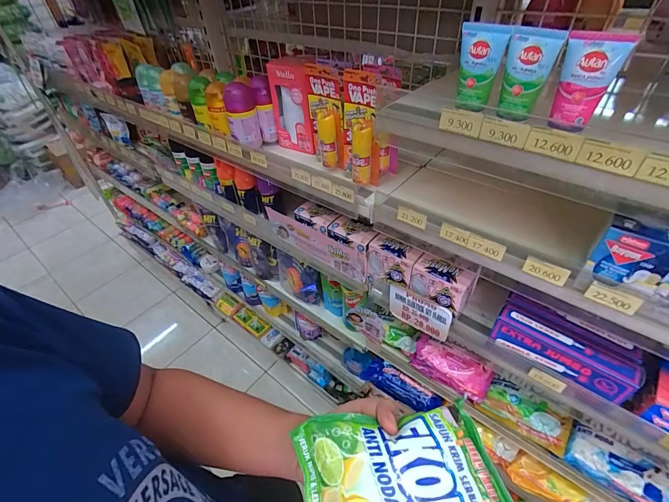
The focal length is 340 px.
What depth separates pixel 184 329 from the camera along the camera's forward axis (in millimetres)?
1983

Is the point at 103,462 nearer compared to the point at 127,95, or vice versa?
the point at 103,462

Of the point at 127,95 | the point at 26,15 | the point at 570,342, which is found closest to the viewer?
the point at 570,342

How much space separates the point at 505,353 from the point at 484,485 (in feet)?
1.269

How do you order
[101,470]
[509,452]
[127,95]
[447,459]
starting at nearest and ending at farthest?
[101,470]
[447,459]
[509,452]
[127,95]

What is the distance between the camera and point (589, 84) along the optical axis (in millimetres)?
327

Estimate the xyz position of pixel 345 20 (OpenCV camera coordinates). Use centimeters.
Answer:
(2.9, -61.5, 89.4)

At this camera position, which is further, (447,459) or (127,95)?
(127,95)

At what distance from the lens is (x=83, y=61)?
4.714ft

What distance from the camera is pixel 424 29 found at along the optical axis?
74.3 centimetres

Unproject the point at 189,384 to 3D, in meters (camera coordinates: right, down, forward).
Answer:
(-0.169, 0.155, 0.390)

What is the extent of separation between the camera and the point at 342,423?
0.930 ft

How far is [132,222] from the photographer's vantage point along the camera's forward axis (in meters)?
2.116

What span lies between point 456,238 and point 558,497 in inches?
26.69

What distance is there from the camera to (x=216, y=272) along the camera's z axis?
1.590 metres

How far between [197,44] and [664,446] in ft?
7.820

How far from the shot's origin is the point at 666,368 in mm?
496

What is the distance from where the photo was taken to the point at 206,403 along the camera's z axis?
0.367 metres

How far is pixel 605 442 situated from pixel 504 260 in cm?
47.7

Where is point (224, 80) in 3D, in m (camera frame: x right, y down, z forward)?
(-0.269, -0.416, 0.820)

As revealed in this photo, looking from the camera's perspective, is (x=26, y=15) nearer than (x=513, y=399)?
No

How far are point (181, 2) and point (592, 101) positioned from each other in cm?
159.9

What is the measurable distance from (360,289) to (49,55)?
1.757 m
